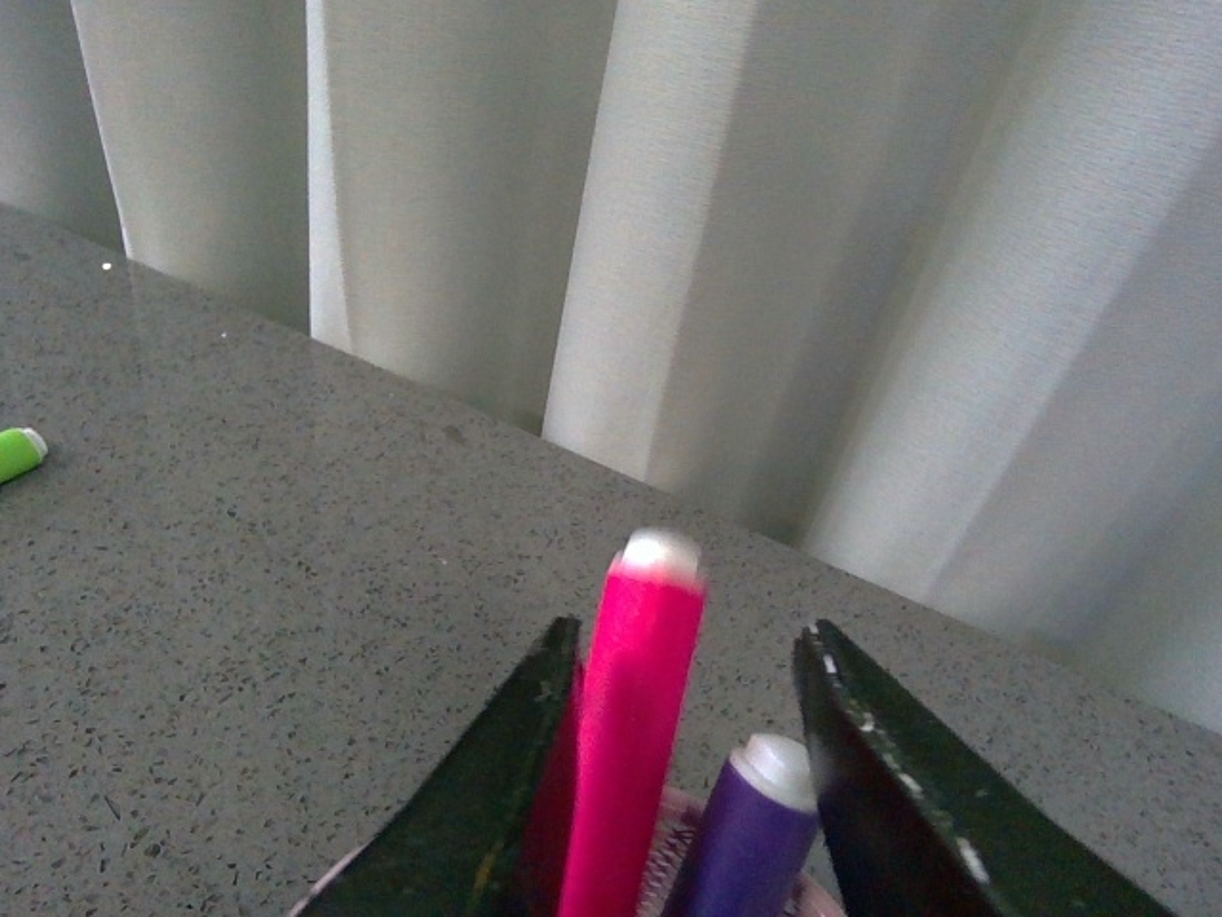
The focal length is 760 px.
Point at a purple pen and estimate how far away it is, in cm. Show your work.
Position in the image: (736, 833)
Edge pixels: (703, 816), (806, 857)
Apparent size = sqrt((806 - 703)^2 + (857 - 816)^2) = 111 px
Real size ≈ 1.4 cm
Distance = focal length * real size / apparent size = 760 * 1.4 / 111 = 9.6 cm
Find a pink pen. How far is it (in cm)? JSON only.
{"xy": [627, 736], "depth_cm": 10.3}
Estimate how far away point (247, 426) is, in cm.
33.3
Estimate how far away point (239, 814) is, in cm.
20.2
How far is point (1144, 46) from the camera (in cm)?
21.3
